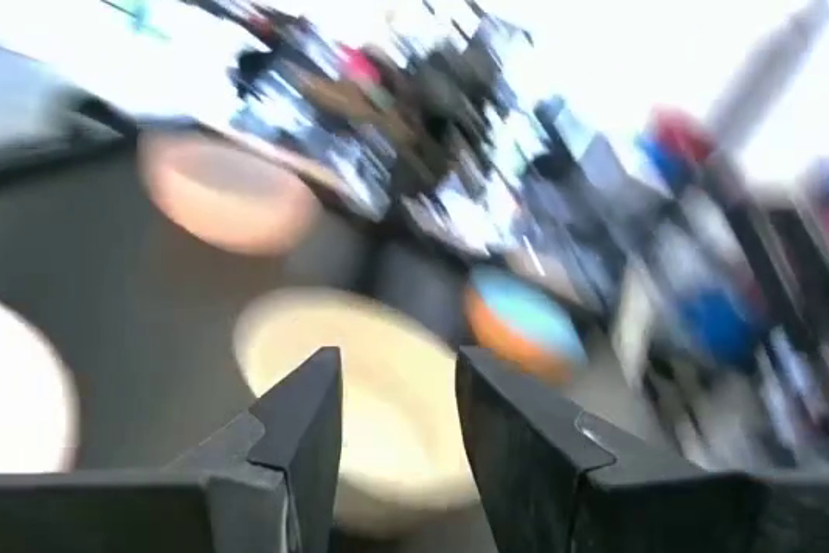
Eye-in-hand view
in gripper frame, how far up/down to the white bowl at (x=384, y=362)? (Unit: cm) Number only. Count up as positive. -13.9
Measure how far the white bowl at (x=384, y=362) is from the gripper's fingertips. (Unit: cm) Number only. 29.3
